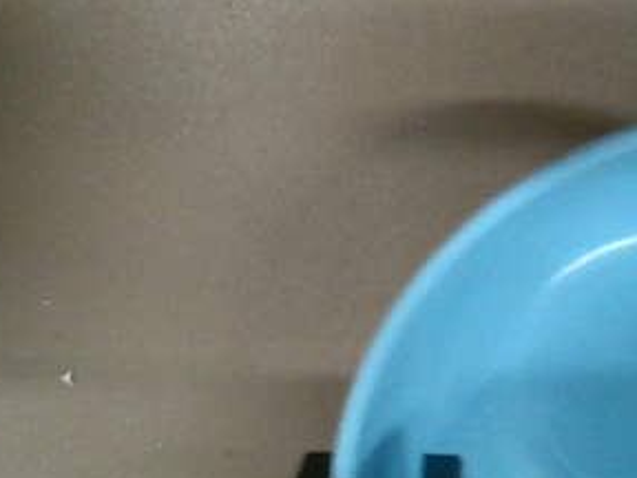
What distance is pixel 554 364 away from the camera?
0.17m

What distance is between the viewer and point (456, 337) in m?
0.16

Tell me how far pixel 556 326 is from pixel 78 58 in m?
0.11

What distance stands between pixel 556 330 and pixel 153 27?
10.3 centimetres

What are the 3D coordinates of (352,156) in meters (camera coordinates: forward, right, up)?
(0.182, 0.008, 0.018)

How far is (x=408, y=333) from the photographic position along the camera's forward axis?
150 mm

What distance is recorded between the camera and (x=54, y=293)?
0.20m

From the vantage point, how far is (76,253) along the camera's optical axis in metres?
0.20

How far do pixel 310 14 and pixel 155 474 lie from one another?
0.366ft

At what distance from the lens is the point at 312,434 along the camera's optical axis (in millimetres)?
200

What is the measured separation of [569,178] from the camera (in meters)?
0.13

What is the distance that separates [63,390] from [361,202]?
0.269ft

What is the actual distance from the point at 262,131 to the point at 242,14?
2.4 cm

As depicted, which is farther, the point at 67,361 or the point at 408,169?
the point at 67,361

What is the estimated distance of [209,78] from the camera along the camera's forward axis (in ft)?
0.60

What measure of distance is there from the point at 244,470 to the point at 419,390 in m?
0.06

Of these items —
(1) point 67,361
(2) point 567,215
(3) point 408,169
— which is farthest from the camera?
(1) point 67,361

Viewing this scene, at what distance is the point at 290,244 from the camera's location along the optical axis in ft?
0.62

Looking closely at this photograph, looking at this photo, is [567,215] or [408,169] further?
[408,169]

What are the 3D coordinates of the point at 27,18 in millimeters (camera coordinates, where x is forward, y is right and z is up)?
(184, -59, 46)

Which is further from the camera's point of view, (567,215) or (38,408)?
(38,408)

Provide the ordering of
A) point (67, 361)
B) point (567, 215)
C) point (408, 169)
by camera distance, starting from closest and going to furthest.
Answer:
point (567, 215)
point (408, 169)
point (67, 361)

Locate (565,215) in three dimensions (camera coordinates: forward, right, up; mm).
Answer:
(156, 46, 4)
